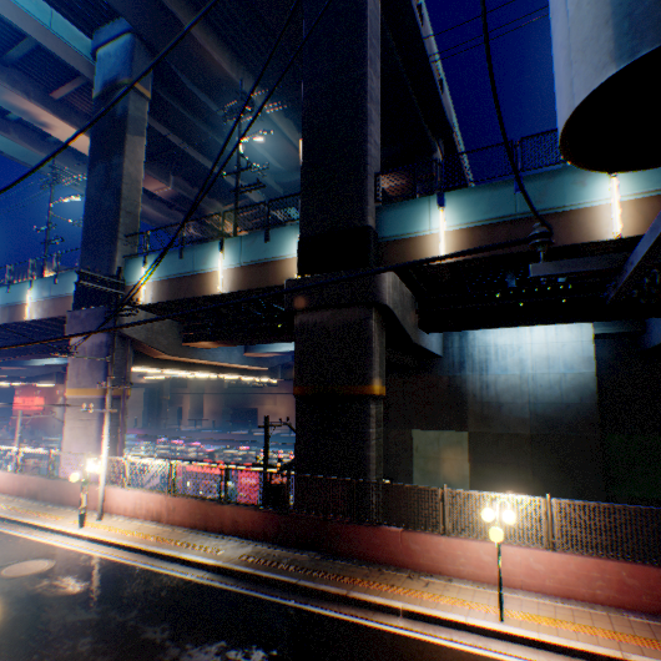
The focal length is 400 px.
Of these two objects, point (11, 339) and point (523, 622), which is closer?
point (523, 622)

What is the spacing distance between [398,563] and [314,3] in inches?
843

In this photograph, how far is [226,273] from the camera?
1834 centimetres

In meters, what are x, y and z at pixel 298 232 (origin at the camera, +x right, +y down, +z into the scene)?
(-1.28, -4.01, 16.82)

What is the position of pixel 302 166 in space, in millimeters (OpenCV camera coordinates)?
(-1090, -6567, 16487)

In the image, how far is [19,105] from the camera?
88.0ft

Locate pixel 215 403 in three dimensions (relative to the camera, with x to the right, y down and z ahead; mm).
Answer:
(-20278, 13090, 70917)

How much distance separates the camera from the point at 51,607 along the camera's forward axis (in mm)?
9123

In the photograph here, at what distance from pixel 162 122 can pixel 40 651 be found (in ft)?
100

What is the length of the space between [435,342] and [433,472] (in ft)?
23.3

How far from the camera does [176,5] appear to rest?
2189cm

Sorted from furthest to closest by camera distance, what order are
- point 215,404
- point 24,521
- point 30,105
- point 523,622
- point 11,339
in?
point 215,404 → point 11,339 → point 30,105 → point 24,521 → point 523,622

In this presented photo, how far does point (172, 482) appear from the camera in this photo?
14.7m

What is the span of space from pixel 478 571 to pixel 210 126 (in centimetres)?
3096

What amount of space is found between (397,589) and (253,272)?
13.0m

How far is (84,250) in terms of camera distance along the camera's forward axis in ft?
73.4

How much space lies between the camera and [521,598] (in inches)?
350

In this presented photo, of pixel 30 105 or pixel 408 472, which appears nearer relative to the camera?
pixel 408 472

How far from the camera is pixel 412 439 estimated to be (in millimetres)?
21991

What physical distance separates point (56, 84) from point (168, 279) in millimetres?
18087

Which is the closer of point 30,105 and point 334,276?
point 334,276

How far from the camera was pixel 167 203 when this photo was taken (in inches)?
1667

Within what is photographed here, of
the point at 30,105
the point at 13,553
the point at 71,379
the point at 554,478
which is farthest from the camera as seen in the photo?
the point at 30,105
